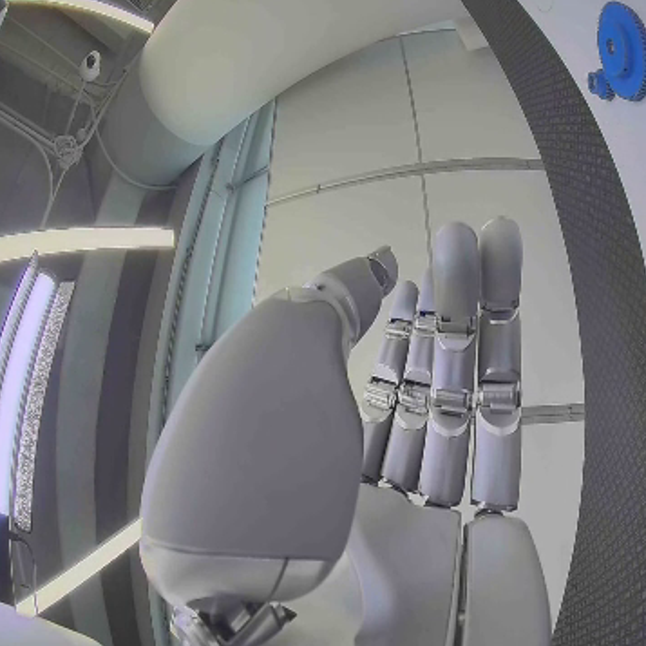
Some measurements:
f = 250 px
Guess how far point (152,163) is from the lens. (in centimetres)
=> 151.0 cm.
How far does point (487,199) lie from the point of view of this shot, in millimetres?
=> 831 mm.
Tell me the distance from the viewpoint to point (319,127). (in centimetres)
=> 127.2 cm.
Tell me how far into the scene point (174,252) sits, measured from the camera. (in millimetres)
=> 1714 mm.
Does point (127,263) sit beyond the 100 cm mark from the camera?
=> Yes.
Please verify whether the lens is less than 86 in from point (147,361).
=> Yes.
